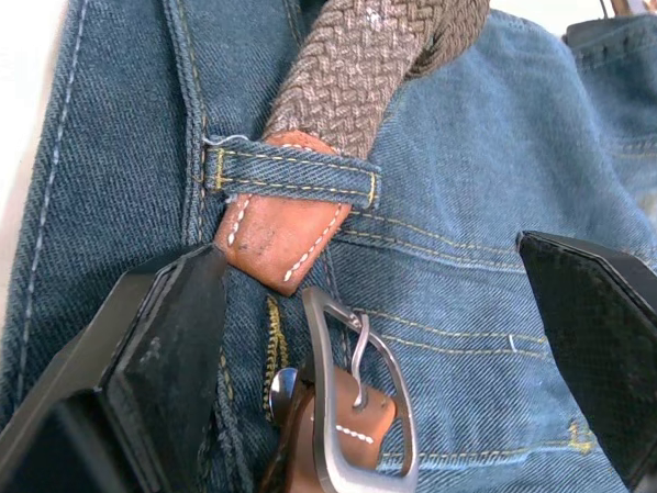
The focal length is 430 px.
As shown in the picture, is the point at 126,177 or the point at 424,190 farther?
the point at 424,190

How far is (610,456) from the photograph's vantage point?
0.230 feet

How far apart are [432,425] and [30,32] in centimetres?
13.9

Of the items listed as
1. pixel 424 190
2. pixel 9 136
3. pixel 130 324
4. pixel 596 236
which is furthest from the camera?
pixel 596 236

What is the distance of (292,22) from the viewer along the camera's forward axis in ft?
0.41

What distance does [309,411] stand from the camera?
0.08 metres

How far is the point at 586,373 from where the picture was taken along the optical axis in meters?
0.07

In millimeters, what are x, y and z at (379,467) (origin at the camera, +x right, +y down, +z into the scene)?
(12, 50, 98)

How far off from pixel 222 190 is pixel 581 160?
174 millimetres

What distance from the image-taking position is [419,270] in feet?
0.43

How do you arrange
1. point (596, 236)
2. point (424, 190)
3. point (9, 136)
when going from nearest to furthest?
point (9, 136) < point (424, 190) < point (596, 236)

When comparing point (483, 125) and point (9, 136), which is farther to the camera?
point (483, 125)

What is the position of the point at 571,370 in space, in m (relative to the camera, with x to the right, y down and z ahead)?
(0.046, 0.023, 0.080)

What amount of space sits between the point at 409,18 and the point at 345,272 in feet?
0.23

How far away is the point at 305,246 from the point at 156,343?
0.05 meters

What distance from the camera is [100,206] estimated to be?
9.0 centimetres

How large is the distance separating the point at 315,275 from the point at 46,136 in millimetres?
67

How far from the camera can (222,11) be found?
0.371 ft

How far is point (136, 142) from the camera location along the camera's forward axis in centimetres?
9.7

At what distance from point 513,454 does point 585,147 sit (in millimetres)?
145

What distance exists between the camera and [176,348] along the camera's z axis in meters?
0.07

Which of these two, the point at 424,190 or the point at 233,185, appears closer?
the point at 233,185

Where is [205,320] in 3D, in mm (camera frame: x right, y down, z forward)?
(-23, 14, 81)
